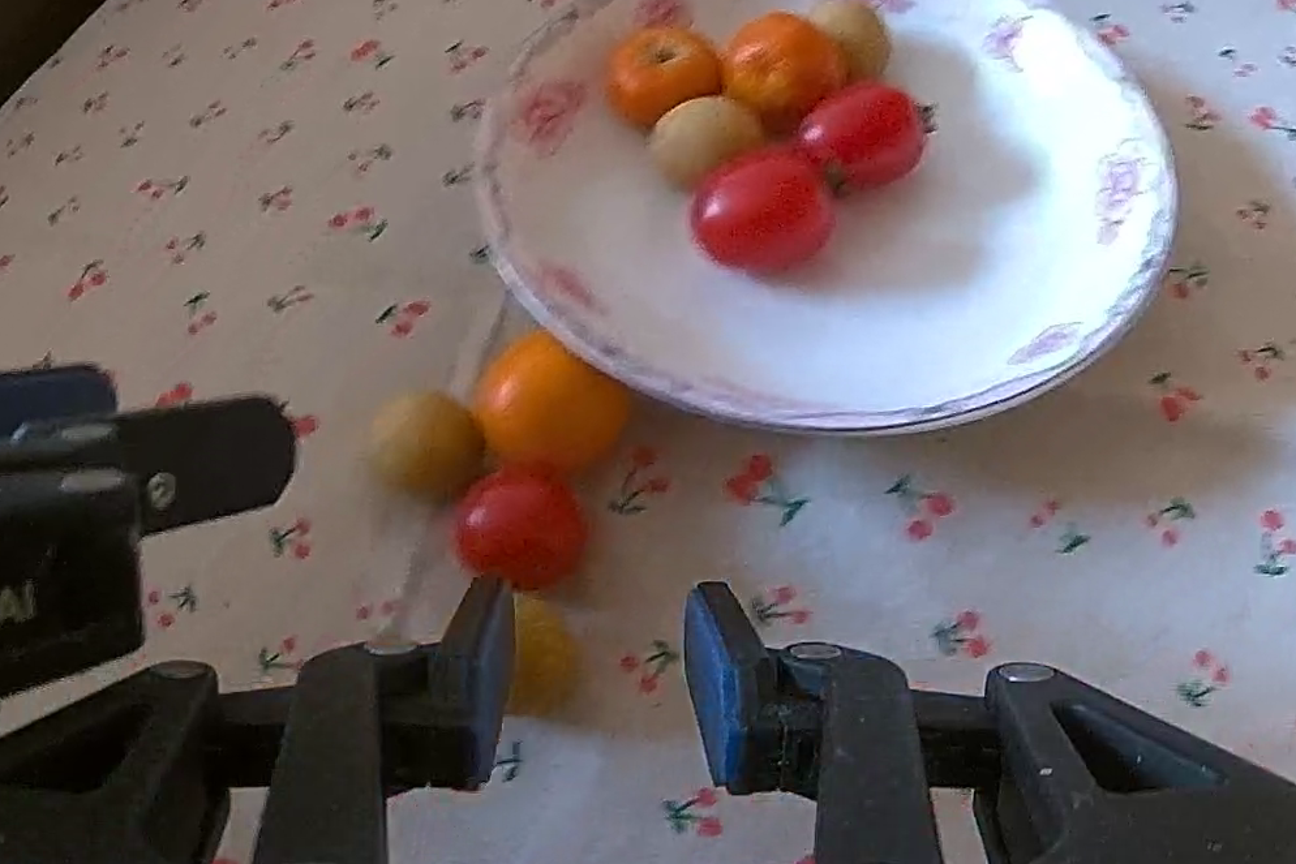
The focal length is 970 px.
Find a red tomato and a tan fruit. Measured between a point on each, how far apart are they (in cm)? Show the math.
Red tomato: at (522, 525), depth ≈ 20.5 cm
Tan fruit: at (427, 441), depth ≈ 21.8 cm
Difference in the image plane ≈ 2.8 cm
Depth difference = 21.8 - 20.5 = 1.3 cm
Straight-line distance = sqrt(difference in the image plane^2 + depth difference^2) = sqrt(2.8^2 + 1.3^2) = 3.1 cm
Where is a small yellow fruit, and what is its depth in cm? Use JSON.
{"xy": [548, 656], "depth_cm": 19.7}
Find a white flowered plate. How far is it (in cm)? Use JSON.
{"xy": [952, 334], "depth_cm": 22.9}
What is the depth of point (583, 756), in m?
0.195
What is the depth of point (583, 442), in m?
0.215
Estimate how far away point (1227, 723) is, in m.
0.174
